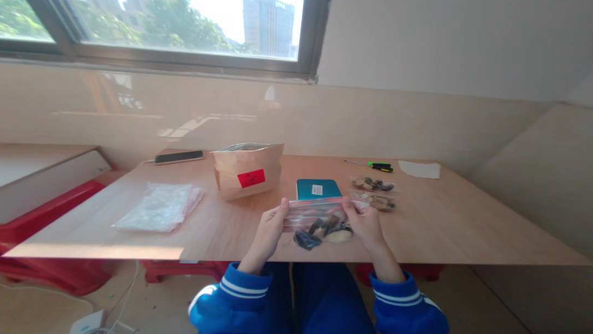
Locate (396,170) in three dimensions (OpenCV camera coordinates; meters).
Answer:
(0.398, 0.019, 0.705)

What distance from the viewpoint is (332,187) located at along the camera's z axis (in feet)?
1.82

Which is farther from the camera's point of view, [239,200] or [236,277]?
[239,200]

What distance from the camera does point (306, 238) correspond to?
0.31 metres

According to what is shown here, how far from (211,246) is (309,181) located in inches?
13.05

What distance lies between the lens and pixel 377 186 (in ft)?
1.93

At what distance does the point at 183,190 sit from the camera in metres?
0.51

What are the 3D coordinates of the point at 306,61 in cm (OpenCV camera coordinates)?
(3.1, -44.2, 52.0)

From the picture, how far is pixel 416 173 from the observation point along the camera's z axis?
2.274ft

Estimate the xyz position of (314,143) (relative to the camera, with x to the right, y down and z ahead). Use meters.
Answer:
(0.082, -0.146, 0.793)

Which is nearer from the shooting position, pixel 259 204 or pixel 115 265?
pixel 259 204

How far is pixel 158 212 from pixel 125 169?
0.58 metres

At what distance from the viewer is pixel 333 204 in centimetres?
34.1

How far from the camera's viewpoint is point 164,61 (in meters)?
0.52

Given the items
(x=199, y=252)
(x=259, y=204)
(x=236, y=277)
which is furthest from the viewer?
(x=259, y=204)

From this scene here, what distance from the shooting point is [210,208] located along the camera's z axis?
47.7cm

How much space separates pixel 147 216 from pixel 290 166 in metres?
0.47

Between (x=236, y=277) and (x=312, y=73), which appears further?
(x=312, y=73)

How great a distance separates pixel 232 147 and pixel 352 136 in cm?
57.2

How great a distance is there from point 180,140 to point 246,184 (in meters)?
0.61

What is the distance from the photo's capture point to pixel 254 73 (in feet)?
1.79

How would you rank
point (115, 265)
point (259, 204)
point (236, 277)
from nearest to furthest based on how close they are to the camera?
point (236, 277) → point (259, 204) → point (115, 265)

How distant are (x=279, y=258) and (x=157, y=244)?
25.7 centimetres
